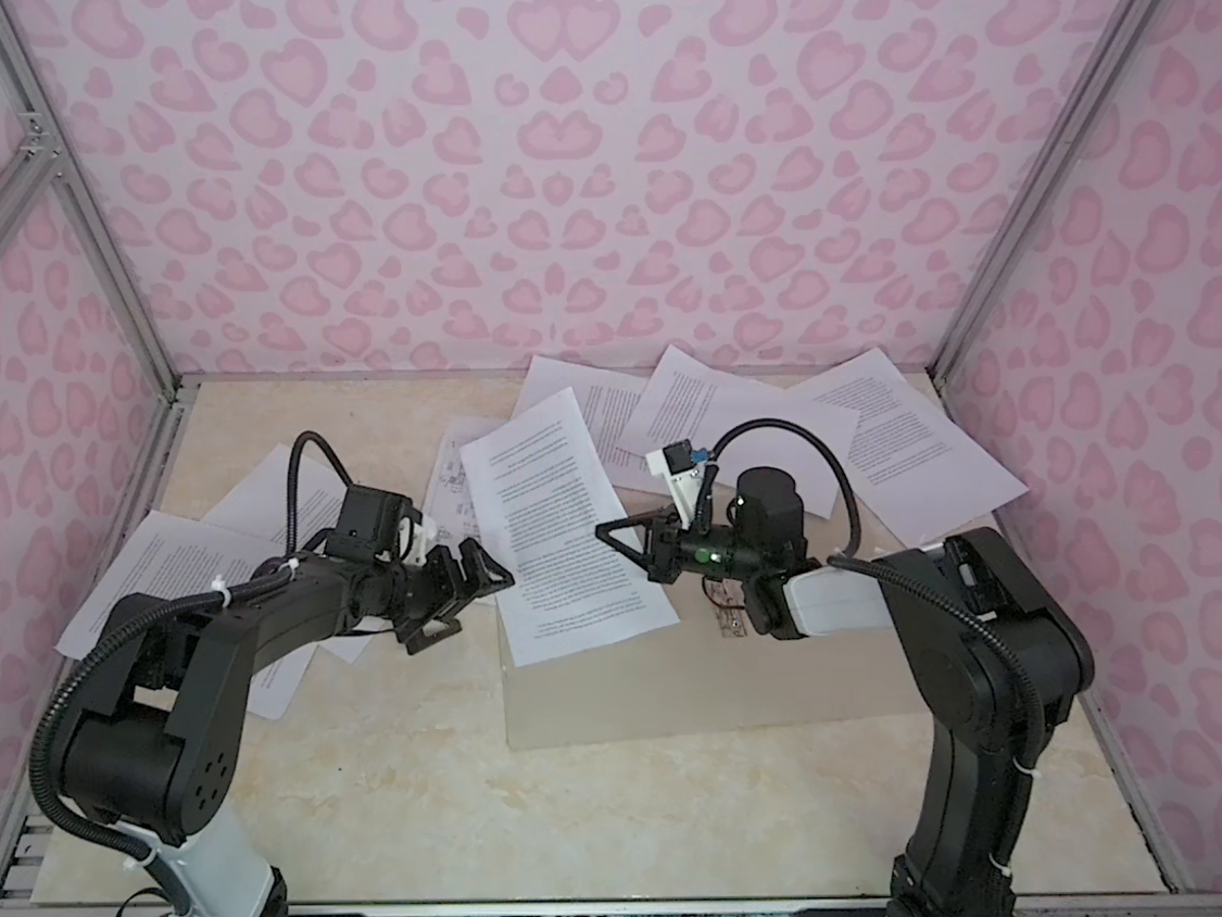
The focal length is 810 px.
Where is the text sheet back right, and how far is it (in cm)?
(919, 470), 111.4 cm
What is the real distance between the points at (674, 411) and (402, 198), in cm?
48.3
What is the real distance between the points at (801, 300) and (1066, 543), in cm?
45.9
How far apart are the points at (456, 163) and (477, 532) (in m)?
0.465
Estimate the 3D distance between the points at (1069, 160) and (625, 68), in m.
0.542
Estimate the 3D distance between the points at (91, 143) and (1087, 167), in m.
1.187
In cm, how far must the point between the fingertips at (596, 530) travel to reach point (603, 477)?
6.4
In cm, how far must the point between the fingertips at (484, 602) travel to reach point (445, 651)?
7.6
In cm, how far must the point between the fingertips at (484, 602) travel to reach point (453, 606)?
9.9
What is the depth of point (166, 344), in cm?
122.5
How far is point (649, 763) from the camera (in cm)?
86.4
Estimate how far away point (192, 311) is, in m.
1.185
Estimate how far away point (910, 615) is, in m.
0.563
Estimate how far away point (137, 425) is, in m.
1.215
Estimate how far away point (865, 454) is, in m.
1.129
